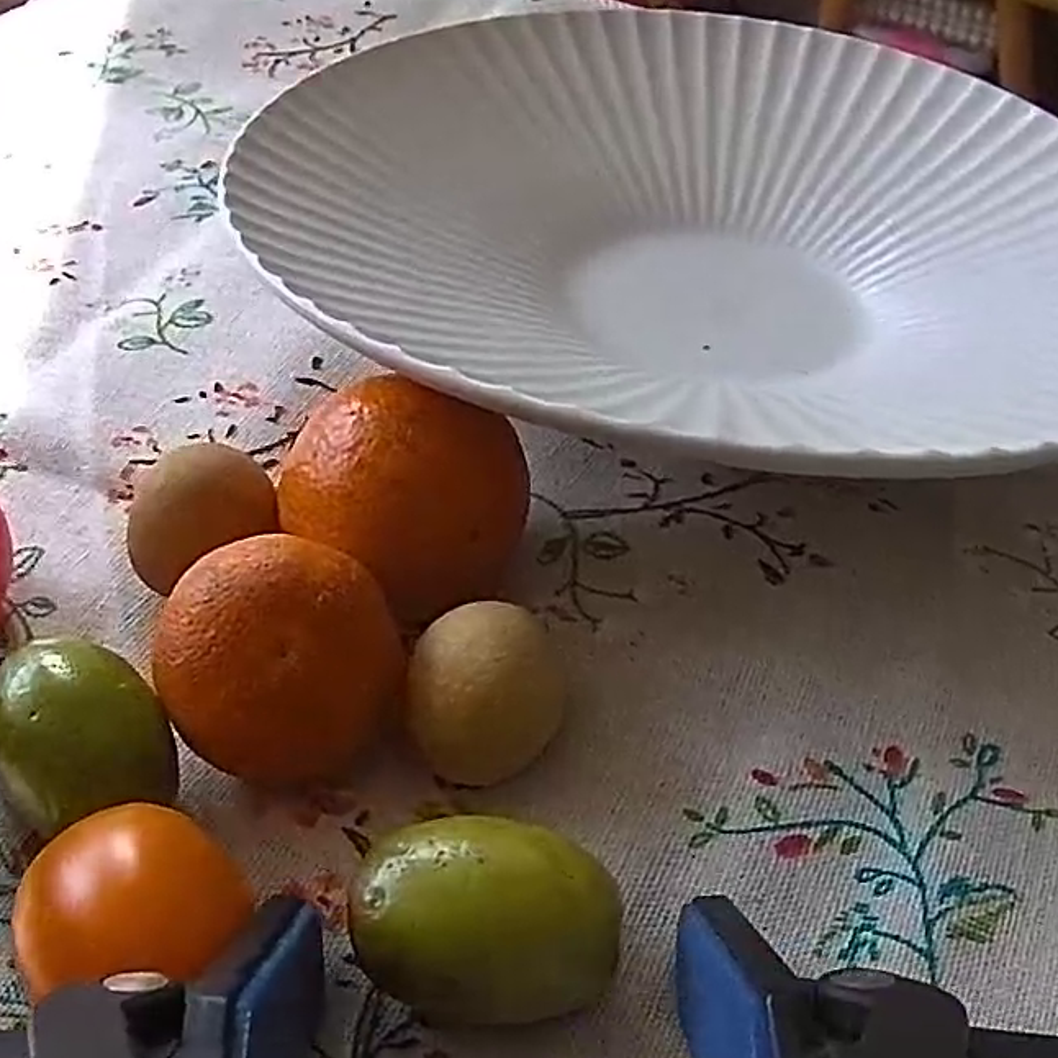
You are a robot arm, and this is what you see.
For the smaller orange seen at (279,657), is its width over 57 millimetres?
no
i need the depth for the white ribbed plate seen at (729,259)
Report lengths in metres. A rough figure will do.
about 0.27 metres
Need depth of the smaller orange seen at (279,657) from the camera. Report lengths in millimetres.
about 169 millimetres
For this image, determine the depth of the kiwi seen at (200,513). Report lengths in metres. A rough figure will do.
about 0.19 metres
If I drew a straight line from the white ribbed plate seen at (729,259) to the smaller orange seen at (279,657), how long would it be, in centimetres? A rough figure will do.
about 16 centimetres
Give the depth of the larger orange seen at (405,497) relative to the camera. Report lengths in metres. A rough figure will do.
about 0.18 metres
